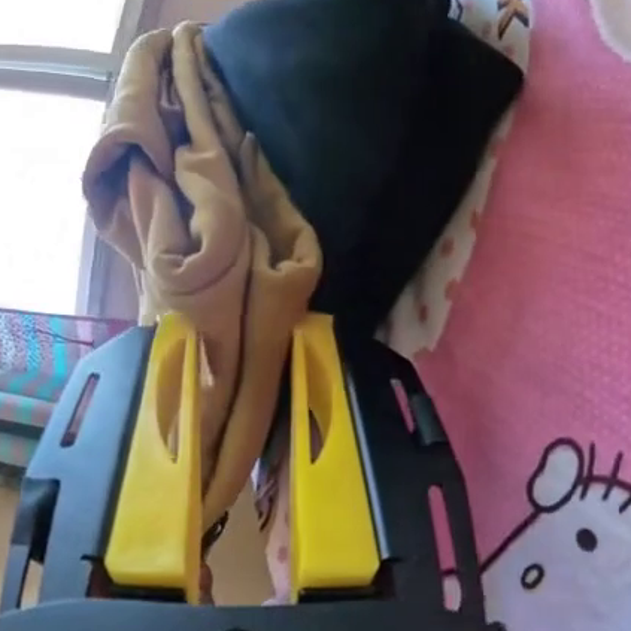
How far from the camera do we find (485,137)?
0.150m

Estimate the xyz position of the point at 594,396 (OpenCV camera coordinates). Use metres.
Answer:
(0.073, 0.020, 0.095)

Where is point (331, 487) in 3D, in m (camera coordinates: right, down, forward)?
(0.004, 0.031, 0.072)

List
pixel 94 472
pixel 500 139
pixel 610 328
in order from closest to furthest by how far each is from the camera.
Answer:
pixel 94 472 < pixel 610 328 < pixel 500 139

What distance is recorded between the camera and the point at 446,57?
0.451 feet

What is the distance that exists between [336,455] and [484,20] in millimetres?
188

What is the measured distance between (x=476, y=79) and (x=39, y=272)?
112.0 centimetres

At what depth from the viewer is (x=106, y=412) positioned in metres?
0.077

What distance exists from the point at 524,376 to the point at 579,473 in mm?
35

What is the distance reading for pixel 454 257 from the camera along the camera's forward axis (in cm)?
16.4

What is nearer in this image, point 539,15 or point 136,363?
point 136,363

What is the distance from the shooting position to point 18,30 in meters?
0.751

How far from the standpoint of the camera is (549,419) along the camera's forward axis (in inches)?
4.19

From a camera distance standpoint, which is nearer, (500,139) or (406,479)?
(406,479)

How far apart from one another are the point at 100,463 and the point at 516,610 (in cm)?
11.0

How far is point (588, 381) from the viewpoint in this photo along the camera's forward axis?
98mm

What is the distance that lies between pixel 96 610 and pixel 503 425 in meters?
0.117

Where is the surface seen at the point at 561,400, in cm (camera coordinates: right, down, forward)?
(6.8, 2.2, 10.4)

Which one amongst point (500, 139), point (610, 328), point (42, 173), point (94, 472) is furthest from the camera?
point (42, 173)

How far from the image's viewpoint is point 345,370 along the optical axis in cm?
9.7

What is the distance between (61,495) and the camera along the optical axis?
60 millimetres

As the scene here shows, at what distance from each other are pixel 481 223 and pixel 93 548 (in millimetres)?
157

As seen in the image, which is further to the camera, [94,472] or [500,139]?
[500,139]
